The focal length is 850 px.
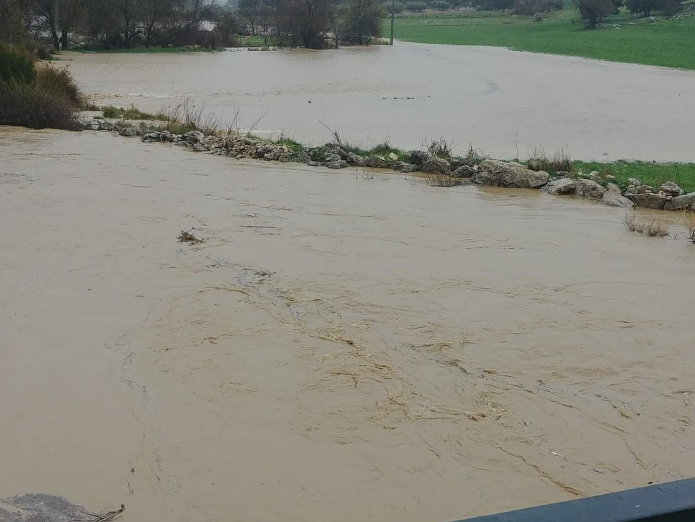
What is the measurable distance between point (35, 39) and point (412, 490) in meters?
52.7

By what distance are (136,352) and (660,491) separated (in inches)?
259

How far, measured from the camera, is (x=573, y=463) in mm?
6001

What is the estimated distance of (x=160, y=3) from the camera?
212 ft

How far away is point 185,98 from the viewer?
29.7 m

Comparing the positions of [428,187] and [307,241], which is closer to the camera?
[307,241]

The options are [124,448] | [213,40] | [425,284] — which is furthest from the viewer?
[213,40]

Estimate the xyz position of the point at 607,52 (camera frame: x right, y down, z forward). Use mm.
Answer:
(16084, -12907, 53853)

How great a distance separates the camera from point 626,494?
1354 millimetres

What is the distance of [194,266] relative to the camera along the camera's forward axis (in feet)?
32.9

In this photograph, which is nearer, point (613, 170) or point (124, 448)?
point (124, 448)

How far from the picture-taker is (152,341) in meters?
7.75

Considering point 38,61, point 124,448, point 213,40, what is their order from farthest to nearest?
point 213,40
point 38,61
point 124,448

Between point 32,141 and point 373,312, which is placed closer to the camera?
point 373,312

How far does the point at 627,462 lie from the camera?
19.9 ft

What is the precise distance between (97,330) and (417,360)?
303 cm

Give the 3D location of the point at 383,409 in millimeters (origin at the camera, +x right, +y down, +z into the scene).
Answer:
(277, 1155, 6567)

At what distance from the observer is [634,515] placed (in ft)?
4.31

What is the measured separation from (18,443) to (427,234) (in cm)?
741

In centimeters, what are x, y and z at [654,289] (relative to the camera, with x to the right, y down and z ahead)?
(353, 33, 996)

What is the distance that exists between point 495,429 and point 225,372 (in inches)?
90.5

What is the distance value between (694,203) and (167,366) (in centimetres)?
1009

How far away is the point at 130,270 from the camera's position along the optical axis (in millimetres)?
9781
